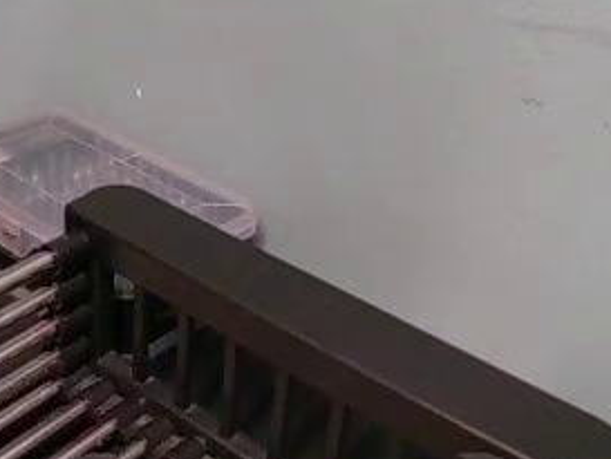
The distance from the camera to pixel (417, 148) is 36.2 cm.
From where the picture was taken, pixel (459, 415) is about 26.0 cm away.
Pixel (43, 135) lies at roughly 46.4 cm from the camera.
